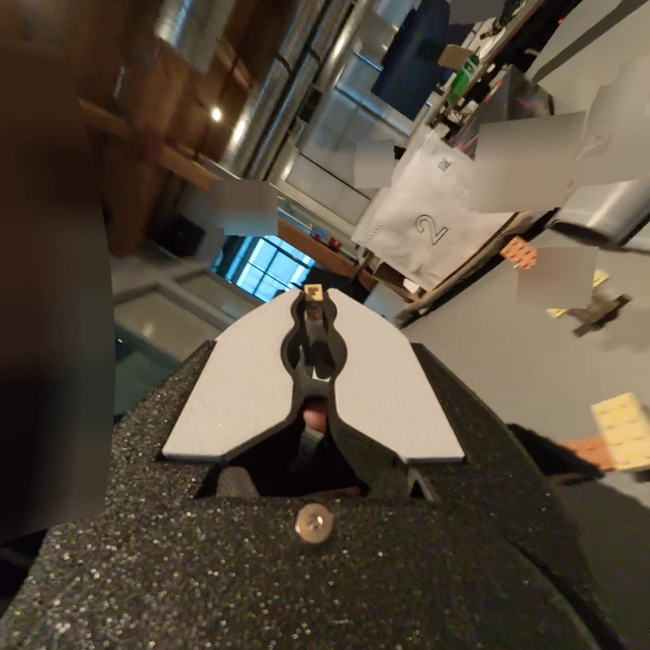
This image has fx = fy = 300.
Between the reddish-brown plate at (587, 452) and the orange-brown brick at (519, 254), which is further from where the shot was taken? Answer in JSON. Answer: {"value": "orange-brown brick"}
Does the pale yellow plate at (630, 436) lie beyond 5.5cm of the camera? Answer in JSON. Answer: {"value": true}
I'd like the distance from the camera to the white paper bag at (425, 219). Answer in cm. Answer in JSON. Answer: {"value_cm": 38.7}
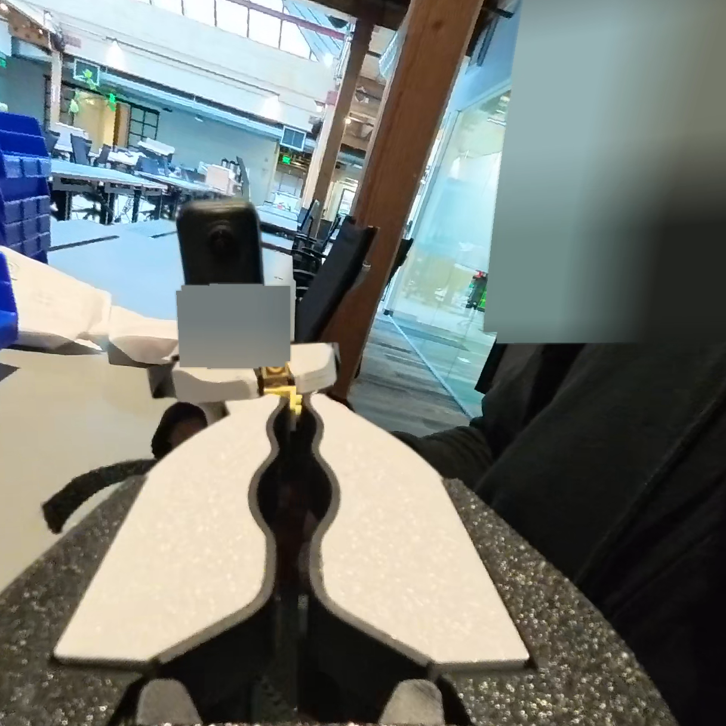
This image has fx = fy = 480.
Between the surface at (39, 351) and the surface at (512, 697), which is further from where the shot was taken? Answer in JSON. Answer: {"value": "surface at (39, 351)"}
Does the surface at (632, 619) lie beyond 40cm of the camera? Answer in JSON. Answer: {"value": false}
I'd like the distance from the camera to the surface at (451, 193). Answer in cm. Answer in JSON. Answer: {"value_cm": 525.3}
